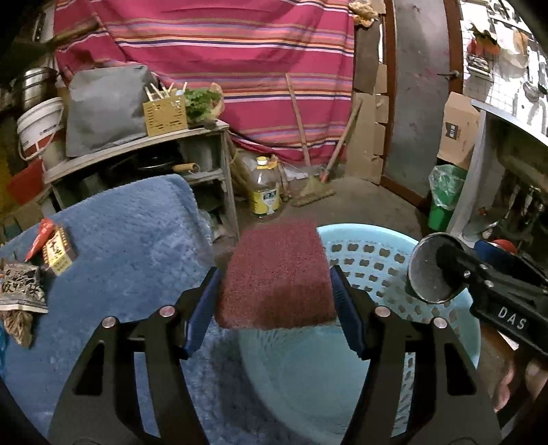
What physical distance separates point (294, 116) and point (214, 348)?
130.3 centimetres

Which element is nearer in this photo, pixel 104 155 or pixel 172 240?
pixel 172 240

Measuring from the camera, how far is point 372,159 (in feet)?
4.805

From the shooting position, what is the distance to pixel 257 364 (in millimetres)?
120

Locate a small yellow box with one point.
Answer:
(58,255)

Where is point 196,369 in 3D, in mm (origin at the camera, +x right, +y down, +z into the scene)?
(-55, 107, 115)

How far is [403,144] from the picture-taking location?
1.205 metres

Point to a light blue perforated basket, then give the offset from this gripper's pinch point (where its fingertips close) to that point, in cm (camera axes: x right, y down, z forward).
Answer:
(377, 260), offset (14.2, 2.3, 13.3)

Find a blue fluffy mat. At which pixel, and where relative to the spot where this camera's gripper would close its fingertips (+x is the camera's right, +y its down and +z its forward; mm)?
[130, 246], offset (-180, 1, 90)

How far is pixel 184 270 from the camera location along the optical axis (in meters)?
0.200

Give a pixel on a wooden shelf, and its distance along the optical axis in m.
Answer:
(126, 147), 0.554 m

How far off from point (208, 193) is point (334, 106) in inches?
39.78

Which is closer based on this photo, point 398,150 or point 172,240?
point 172,240

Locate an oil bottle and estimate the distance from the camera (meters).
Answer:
(265, 192), 1.063 meters

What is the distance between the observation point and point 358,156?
4.943 feet

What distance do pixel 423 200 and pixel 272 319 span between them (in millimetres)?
1508

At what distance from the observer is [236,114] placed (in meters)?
1.066

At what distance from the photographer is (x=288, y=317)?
0.315 feet

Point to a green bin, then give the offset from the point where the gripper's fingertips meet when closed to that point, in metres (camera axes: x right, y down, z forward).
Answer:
[445,199], offset (0.738, -0.118, 0.556)

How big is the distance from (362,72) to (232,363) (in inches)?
66.95

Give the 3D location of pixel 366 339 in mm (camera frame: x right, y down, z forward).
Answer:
(33, 43, 61)

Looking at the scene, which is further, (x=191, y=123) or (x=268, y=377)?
(x=191, y=123)

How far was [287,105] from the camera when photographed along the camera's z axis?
1.154 metres
